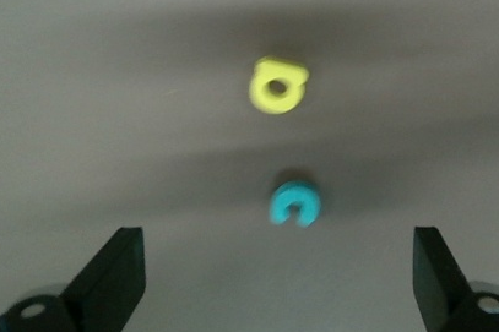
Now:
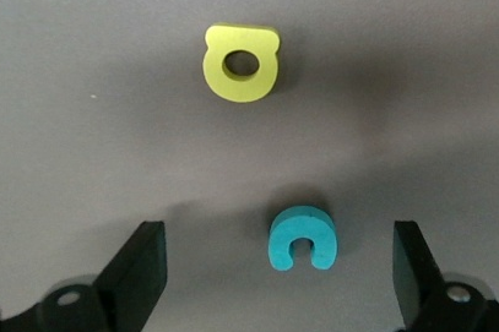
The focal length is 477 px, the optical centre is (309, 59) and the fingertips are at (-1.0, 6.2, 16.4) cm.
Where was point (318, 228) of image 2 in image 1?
[306, 197]
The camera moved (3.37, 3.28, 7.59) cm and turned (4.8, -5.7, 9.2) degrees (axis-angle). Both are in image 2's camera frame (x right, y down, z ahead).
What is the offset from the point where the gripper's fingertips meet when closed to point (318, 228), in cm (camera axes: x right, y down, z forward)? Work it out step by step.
Same point in image 1: (306, 197)
Lens distortion: small
Without the rotation = (306, 197) rotated by (-4.8, 5.7, -9.2) degrees = (380, 237)
Parallax in x = 380 - 318 = 62 px
Pixels from centre = 380 - 309 = 71 px
Depth = (focal length * move right - pixels from centre * move ahead) / parallax = (477 * 3.37 - 71 * 7.59) / 62 = (1607.49 - 538.89) / 62 = 1068.6 / 62 = 17.2 cm
Right of the camera = (x - centre x) * depth / focal length = (318 - 309) * 17.2 / 477 = 0.3 cm
Down from the camera = (y - centre y) * depth / focal length = (228 - 59) * 17.2 / 477 = 6.1 cm
Offset = (right, down, depth) - fingertips = (0.3, 6.1, 17.2) - (-1.0, 6.2, 16.4) = (1.3, -0.1, 0.8) cm
Between the fingers? maybe
